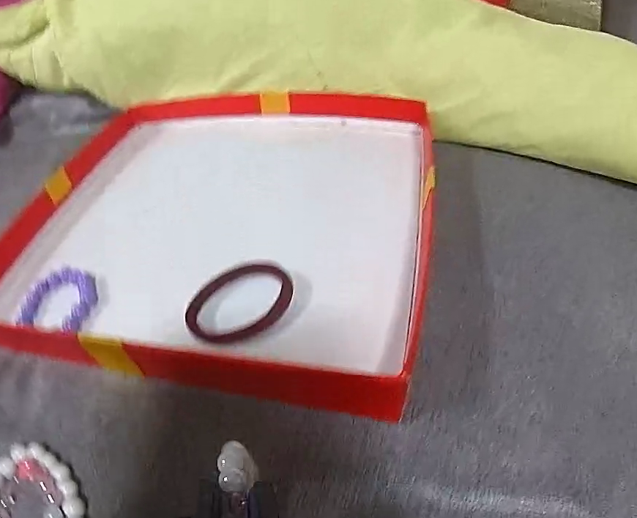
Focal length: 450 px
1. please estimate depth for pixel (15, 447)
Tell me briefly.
The camera is separated from pixel (15, 447) by 15.9 cm.
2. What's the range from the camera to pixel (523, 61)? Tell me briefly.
The z-distance from the camera to pixel (523, 61) is 31.7 cm.
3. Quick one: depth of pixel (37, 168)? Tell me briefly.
Pixel (37, 168) sits 40.2 cm from the camera.
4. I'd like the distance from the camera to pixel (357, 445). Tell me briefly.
The distance from the camera to pixel (357, 445) is 16.4 cm.
